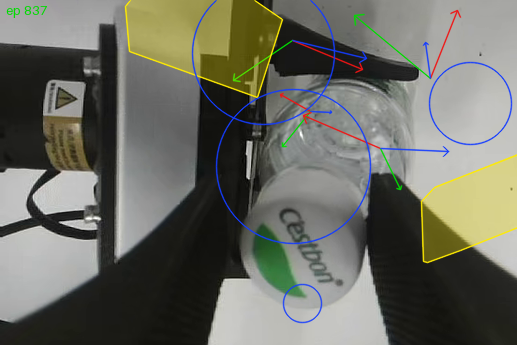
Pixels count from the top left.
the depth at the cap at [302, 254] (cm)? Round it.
11 cm
